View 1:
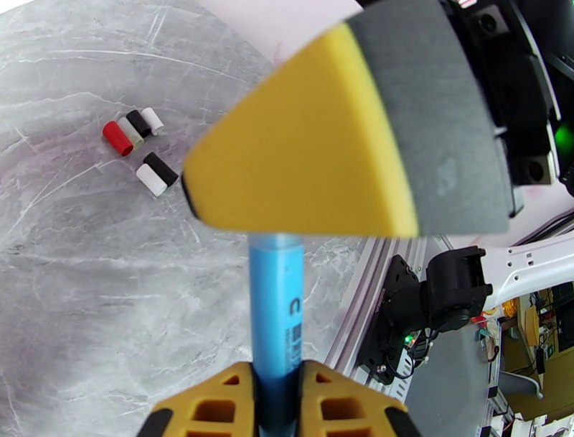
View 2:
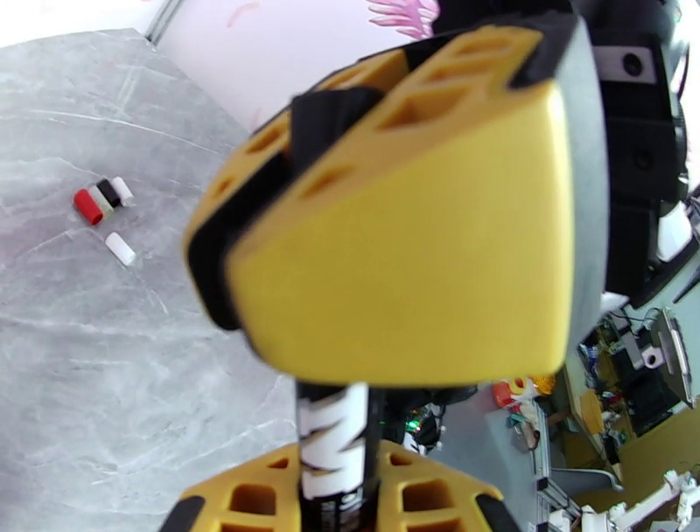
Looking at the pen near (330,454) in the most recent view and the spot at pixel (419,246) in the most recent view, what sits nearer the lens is the spot at pixel (419,246) in the most recent view.
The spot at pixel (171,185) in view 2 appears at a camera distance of 39 cm.
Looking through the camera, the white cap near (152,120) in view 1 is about 28 cm away.
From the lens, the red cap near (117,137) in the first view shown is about 25 cm away.
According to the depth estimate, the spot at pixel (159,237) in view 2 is 34 cm from the camera.
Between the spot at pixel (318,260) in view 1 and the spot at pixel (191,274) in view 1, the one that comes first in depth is the spot at pixel (191,274) in view 1.
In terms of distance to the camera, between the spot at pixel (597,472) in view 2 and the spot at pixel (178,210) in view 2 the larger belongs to the spot at pixel (597,472) in view 2.
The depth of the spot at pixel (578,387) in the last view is 151 cm.
